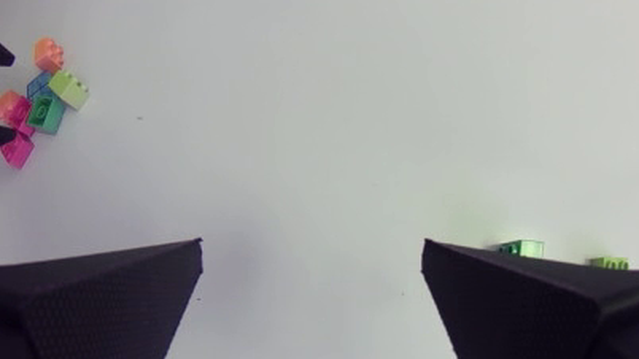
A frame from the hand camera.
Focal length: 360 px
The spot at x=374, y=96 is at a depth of 10.8 inches.
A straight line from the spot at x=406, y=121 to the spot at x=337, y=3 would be 5.0 inches long.
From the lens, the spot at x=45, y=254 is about 10.2 inches away.
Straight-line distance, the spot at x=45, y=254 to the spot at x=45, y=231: 0.9 inches.
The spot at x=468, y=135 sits 10.3 inches from the camera.
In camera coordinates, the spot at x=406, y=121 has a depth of 10.5 inches.
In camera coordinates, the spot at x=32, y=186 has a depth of 10.8 inches.
